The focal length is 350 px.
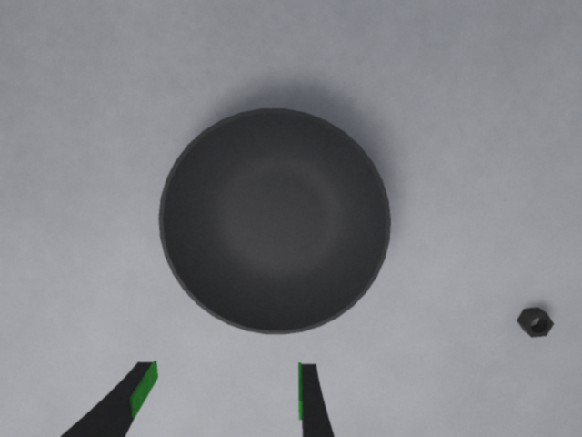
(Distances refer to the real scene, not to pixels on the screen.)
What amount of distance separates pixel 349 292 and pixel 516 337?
14.8 centimetres

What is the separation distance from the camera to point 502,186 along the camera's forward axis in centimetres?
25.3

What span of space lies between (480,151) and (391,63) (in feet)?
0.292

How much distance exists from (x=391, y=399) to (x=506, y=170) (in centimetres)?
20.3

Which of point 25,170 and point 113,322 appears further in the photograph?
point 113,322

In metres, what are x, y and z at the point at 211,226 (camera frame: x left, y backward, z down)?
(0.059, -0.258, 0.006)

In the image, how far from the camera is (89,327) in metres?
0.286

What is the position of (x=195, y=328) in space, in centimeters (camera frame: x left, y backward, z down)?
(7.8, -28.3, 8.9)

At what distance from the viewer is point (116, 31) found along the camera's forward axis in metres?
0.238

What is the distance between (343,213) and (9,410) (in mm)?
336

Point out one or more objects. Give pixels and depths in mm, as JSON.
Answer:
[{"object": "bowl", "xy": [275, 221], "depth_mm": 259}, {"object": "nut", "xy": [537, 328], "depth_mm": 271}]

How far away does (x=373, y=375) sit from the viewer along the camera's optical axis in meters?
0.288

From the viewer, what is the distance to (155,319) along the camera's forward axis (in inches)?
11.13

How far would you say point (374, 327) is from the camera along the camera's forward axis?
0.279 metres

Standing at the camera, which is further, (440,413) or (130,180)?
(440,413)

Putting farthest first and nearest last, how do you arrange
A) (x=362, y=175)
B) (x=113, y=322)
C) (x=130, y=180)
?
(x=113, y=322) → (x=130, y=180) → (x=362, y=175)

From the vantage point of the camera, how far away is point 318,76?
9.46 inches

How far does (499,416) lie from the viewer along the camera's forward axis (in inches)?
11.55
